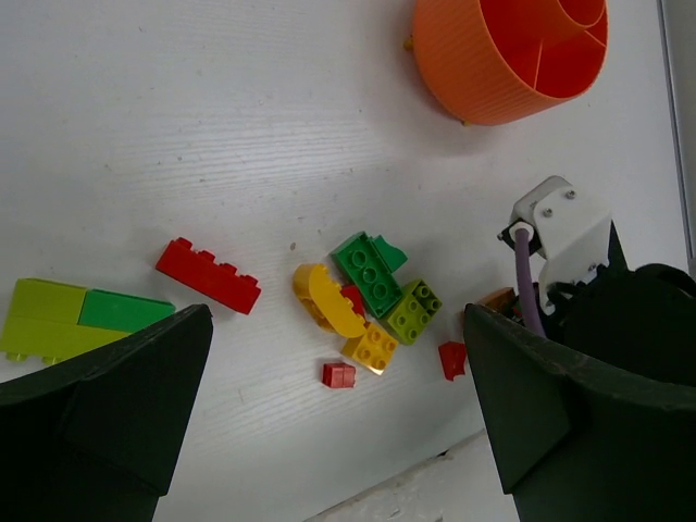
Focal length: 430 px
### Does the green brick @ 359,260 fall short of being as close to the camera as the lime brick @ 39,299?
yes

### To focus on the lime brick @ 39,299 instead of the green brick @ 359,260, should a photographer set the lens farther or nearer?
nearer

### Would pushing the green brick @ 359,260 away from the lime brick @ 39,299 send it rightward in this image?
yes

### Which edge of the photo, left or right, is the lime brick @ 39,299 farther from?
right

